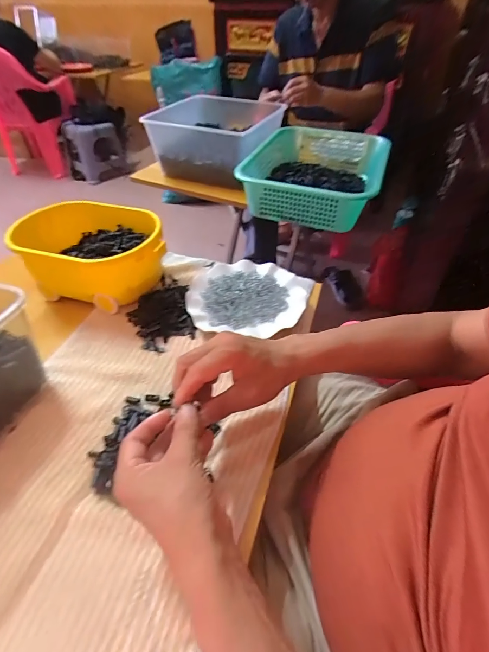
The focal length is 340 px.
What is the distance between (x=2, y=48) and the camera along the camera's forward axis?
62.66 inches

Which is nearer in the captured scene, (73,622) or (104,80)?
(73,622)

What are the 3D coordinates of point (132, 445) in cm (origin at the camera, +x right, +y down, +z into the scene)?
(-10.0, 10.6, 30.8)

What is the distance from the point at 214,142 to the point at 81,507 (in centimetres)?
98.9

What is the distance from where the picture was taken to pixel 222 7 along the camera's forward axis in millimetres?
1497

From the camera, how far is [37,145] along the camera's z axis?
86.04 inches

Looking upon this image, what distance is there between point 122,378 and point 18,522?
0.180m

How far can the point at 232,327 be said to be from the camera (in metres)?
0.517

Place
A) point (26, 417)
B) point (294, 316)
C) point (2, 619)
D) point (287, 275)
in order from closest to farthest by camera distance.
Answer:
point (2, 619), point (26, 417), point (294, 316), point (287, 275)

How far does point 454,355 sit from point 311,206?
1.456ft

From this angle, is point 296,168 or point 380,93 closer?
point 296,168

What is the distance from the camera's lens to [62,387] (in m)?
0.449

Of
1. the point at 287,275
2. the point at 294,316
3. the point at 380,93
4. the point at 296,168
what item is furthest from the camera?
the point at 380,93

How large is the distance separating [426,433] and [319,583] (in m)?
0.159

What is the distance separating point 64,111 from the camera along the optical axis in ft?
6.624

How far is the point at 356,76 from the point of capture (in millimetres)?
1285

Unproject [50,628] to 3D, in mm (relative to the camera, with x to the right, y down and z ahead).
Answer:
(-159, 248, 283)

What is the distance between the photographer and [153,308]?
0.543 metres

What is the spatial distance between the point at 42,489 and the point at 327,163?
1015mm

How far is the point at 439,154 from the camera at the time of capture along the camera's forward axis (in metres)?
1.318

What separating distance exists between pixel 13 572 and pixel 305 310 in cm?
43.7

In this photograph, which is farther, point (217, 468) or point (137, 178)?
point (137, 178)

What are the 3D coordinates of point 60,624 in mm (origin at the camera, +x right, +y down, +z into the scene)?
(-152, 246, 285)
